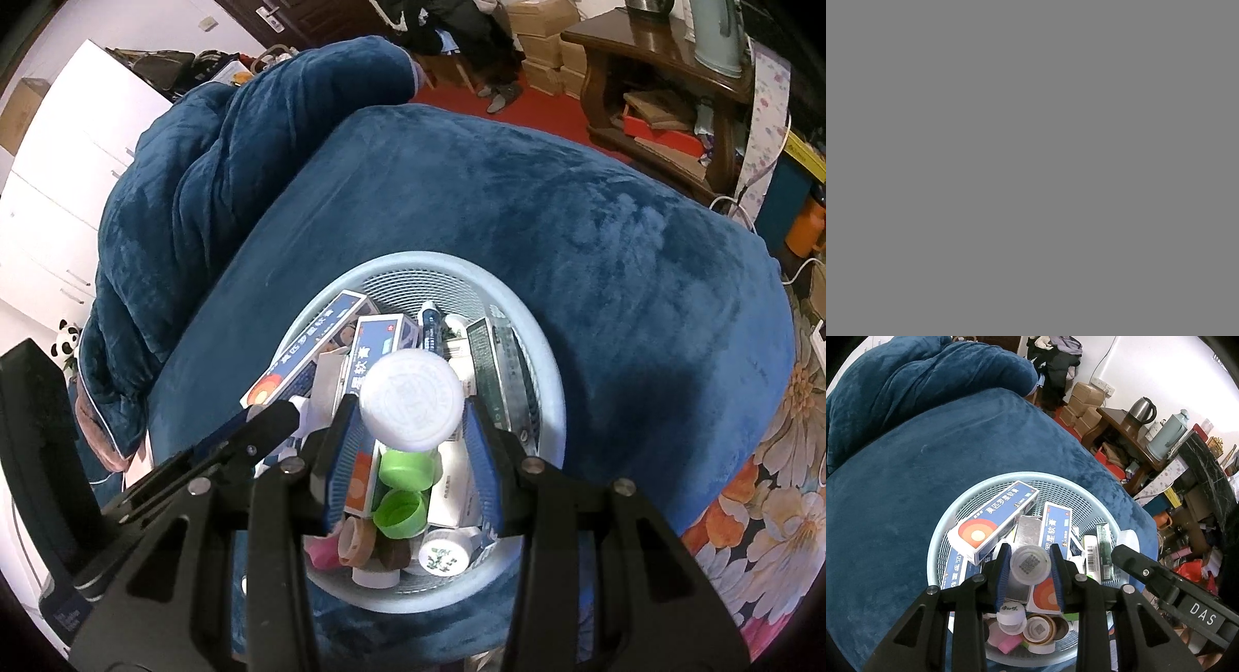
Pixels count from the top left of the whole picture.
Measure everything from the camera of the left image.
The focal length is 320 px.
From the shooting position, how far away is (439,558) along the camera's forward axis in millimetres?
143

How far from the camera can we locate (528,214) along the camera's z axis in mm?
276

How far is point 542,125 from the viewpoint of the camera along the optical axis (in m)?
0.955

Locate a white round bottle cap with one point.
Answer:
(411, 401)

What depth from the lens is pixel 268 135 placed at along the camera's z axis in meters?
0.579

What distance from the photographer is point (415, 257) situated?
0.233 m

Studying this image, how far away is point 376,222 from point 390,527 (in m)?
0.384

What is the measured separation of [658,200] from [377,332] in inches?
11.43

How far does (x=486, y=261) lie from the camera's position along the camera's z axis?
0.282 m

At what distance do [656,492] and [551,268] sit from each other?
0.196 m

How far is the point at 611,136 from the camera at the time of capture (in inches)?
28.43

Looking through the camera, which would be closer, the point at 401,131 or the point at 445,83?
the point at 401,131

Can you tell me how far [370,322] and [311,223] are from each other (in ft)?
1.294

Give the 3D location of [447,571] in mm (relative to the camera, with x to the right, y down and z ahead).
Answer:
(22, 139, 141)

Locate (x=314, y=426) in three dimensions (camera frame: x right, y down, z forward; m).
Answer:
(-0.065, 0.066, 0.203)

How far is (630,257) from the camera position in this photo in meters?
0.207

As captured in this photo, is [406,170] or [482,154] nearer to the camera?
[482,154]

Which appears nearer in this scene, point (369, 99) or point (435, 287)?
point (435, 287)
